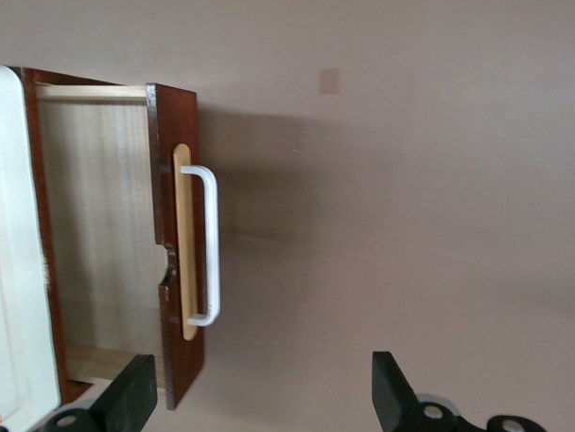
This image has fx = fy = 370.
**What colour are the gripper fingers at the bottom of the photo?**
The gripper fingers are black.

**Give me the depth of the spot at [20, 60]. Answer in a sentence.**
The camera is 53.3 cm from the spot at [20, 60].

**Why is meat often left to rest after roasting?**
Resting lets the juices settle back through the meat, so less runs out when it is carved.

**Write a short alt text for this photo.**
An open wooden drawer with a handle on its front, seen between the fingers of a gripper against a plain surface.

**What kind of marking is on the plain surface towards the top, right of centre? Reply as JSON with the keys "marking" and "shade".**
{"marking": "small rectangular patch", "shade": "slightly darker than the surface around it"}

**Looking at this photo, is the spot at [227, 135] or the spot at [64, 242] farther from where the picture was taken? Answer in a sentence.**
The spot at [227, 135] is farther.

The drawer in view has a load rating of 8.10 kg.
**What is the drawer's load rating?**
The drawer's load rating is 8.10 kg.

